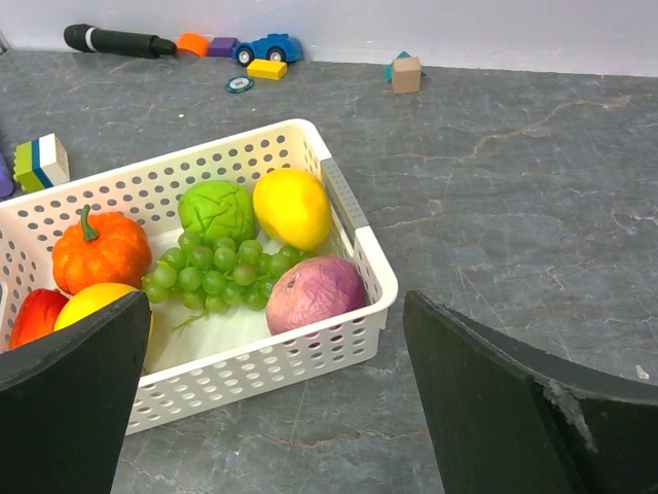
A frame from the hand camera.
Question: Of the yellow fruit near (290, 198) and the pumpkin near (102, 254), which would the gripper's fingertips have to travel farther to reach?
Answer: the pumpkin

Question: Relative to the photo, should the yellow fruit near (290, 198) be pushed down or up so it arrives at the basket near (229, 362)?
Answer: down

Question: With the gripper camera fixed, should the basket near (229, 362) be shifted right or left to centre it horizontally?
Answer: right

